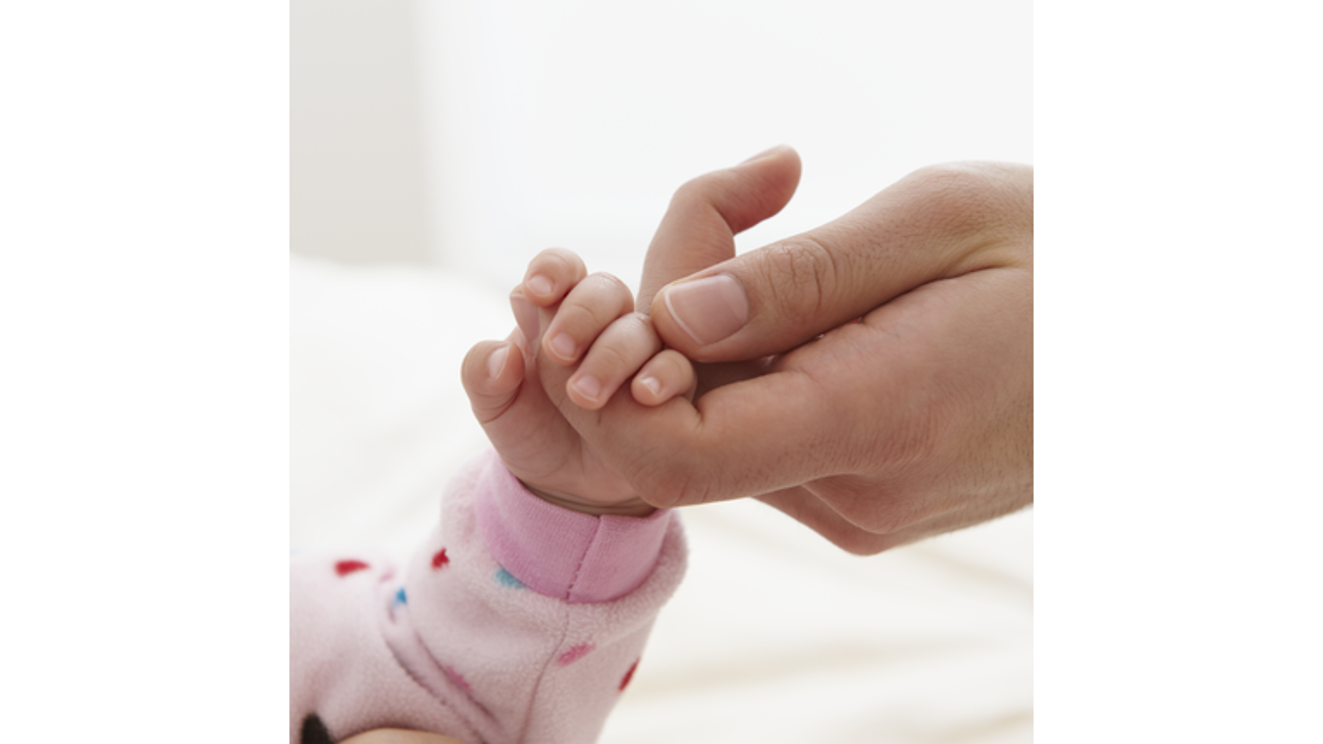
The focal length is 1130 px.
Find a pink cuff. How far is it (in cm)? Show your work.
Pixel: (564, 541)
Opposite edges: (476, 508), (650, 572)
Size in pixels = √((650 - 476)² + (572 - 508)²) = 185 px
True size ≈ 4.4 cm
Distance from the camera = focal length · true size / size in pixels = 1130 · 4.4 / 185 = 26.9 cm
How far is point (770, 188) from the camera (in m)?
0.258
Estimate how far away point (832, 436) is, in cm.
19.9
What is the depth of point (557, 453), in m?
0.250
